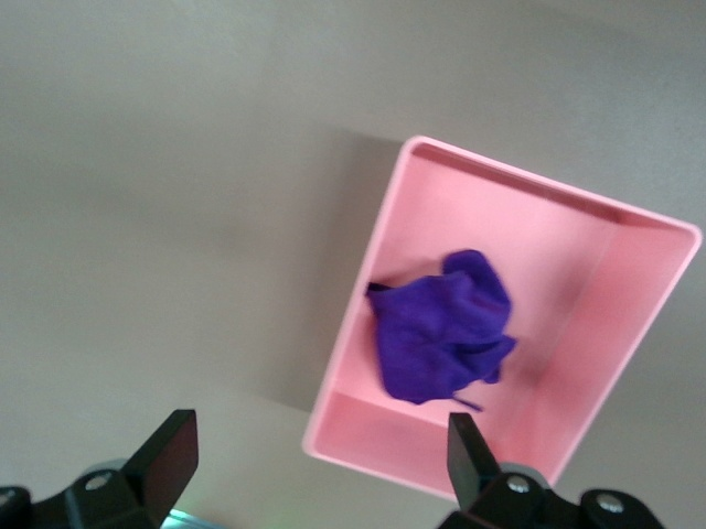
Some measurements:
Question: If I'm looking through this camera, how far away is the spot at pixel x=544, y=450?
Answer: About 43.4 centimeters.

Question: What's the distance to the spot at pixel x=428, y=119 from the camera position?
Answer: About 40.7 centimeters.

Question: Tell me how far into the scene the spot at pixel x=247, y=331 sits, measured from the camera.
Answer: About 50.2 centimeters.

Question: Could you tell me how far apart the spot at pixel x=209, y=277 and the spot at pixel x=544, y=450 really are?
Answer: About 40.4 centimeters.

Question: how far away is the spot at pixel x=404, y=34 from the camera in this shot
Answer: About 38.5 centimeters.

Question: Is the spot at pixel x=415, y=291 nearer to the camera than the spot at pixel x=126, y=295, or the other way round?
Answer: The spot at pixel x=415, y=291.

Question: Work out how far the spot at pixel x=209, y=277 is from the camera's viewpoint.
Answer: About 48.3 centimeters.

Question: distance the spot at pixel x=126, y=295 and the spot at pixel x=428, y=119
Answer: About 39.5 centimeters.

